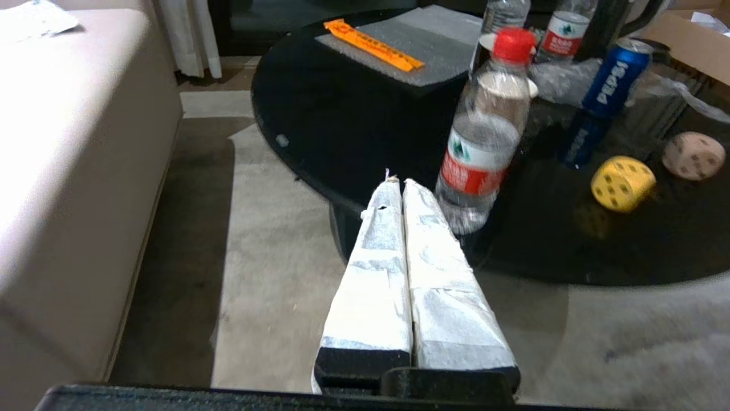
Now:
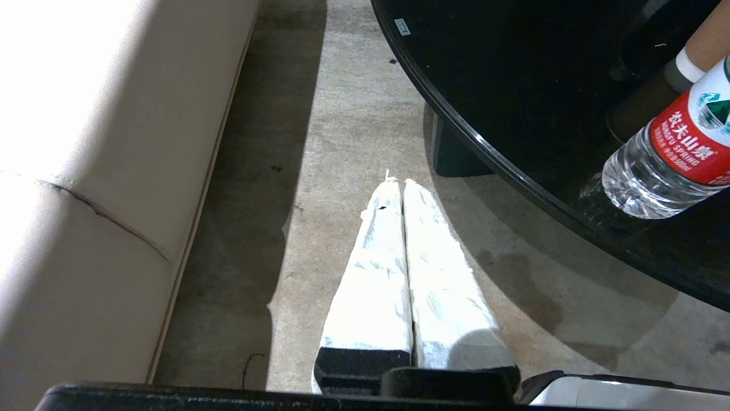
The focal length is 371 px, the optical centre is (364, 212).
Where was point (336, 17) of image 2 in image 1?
[243, 153]
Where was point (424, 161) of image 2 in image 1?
[336, 254]
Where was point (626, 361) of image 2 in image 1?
[545, 388]
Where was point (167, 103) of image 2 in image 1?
[89, 227]
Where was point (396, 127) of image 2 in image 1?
[307, 230]
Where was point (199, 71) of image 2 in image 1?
[118, 201]
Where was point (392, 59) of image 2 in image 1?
[296, 178]
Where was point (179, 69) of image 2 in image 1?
[101, 199]
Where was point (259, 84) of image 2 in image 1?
[177, 215]
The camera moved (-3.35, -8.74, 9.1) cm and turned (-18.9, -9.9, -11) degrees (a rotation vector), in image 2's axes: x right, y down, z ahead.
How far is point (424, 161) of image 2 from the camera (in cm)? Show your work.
Same point in image 1: (336, 254)
Lens distortion: small
Without the rotation = (336, 254) rotated by (18.9, 9.9, 11) degrees = (405, 131)
Parallax in y = 131 - 161 = -30 px
Pixels from centre = 131 - 212 = -81 px
Depth = (focal length * move down - pixels from centre * move ahead) / parallax = (371 * (-8.74) - (-81) * 9.1) / (-30) = (-3242.54 - (-737.1)) / (-30) = -2505.44 / (-30) = 83.5 cm
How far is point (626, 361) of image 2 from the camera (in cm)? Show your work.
Same point in image 1: (545, 388)
Lens distortion: small
Without the rotation = (545, 388) rotated by (18.9, 9.9, 11) degrees = (580, 299)
Parallax in y = 299 - 361 = -62 px
Pixels from centre = 299 - 212 = 87 px
Depth = (focal length * move down - pixels from centre * move ahead) / parallax = (371 * (-8.74) - 87 * 9.1) / (-62) = (-3242.54 - 791.7) / (-62) = -4034.24 / (-62) = 65.1 cm
